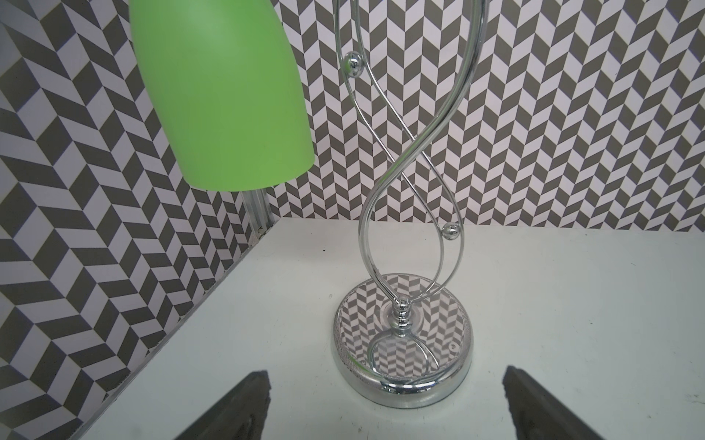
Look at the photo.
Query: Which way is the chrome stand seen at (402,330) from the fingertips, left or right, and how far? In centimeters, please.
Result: Taken left-right from the claw, the chrome stand seen at (402,330) is located 3.0 centimeters right.
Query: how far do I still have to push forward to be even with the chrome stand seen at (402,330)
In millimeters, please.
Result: Looking down the gripper's axis, the fingertips are behind the chrome stand seen at (402,330) by 121 millimeters.
